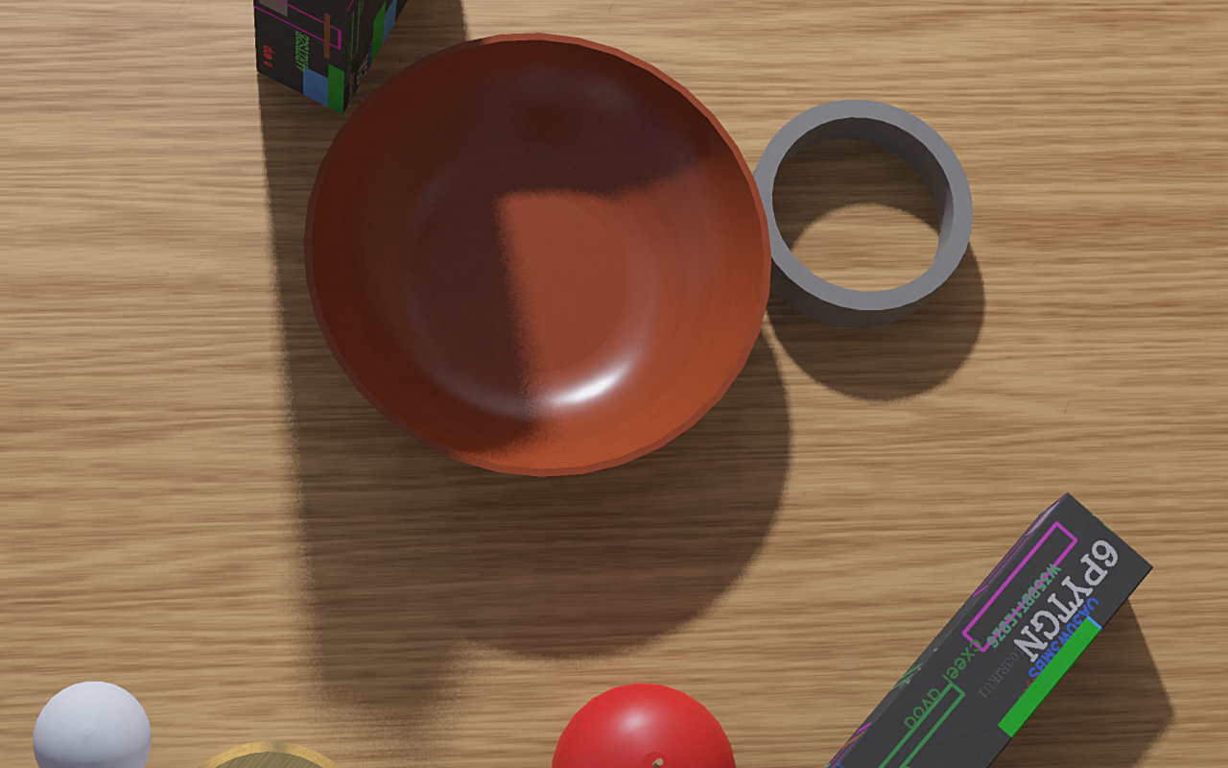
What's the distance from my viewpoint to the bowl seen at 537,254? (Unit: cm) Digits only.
98.0
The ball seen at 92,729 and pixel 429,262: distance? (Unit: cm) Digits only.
23.3
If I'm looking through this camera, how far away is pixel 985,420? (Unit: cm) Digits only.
98.8
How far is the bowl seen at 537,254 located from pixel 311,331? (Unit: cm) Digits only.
9.7
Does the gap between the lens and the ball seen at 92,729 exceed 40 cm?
yes
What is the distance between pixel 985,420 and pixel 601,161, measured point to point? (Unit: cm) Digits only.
19.1
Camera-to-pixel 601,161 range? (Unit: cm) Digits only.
98.9
